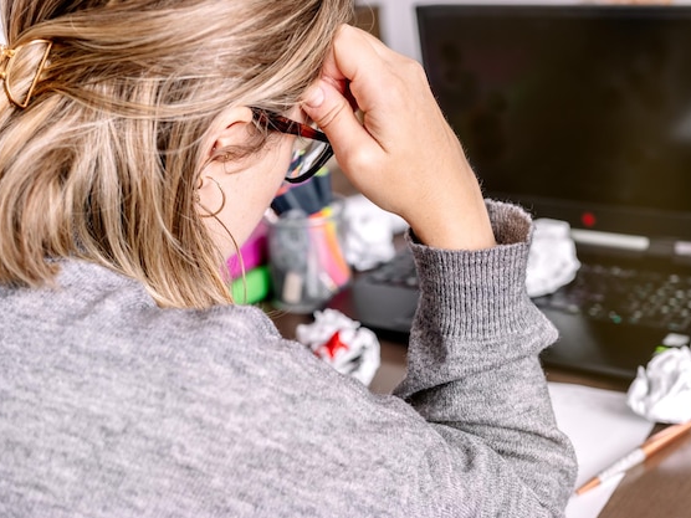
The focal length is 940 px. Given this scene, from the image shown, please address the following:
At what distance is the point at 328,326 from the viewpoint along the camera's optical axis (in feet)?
3.64

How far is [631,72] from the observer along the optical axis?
46.0 inches

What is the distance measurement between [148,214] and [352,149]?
0.19 meters

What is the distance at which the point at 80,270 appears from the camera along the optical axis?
64cm

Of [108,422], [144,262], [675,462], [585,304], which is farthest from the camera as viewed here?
[585,304]

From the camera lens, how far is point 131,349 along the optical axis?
59 cm

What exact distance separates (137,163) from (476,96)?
782mm

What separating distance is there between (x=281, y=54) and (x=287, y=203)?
2.00 ft

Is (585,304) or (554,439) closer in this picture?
(554,439)

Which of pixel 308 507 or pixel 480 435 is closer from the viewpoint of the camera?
pixel 308 507

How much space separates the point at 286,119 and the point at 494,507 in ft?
1.06

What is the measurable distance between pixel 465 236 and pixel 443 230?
2cm

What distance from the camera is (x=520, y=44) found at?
4.13ft

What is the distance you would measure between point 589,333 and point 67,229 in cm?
66

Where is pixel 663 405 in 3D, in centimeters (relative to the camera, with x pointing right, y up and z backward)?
(31, -14, -91)

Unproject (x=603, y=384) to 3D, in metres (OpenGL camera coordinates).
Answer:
(0.28, -0.13, -1.01)

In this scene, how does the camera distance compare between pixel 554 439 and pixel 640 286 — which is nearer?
pixel 554 439

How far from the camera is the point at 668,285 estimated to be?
46.1 inches

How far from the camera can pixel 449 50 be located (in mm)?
1326

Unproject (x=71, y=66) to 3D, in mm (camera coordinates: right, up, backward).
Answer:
(-184, 129, -633)

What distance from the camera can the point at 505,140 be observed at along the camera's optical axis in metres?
1.34

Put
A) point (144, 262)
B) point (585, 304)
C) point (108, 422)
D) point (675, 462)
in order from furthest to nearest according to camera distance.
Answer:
1. point (585, 304)
2. point (675, 462)
3. point (144, 262)
4. point (108, 422)

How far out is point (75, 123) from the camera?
63 cm
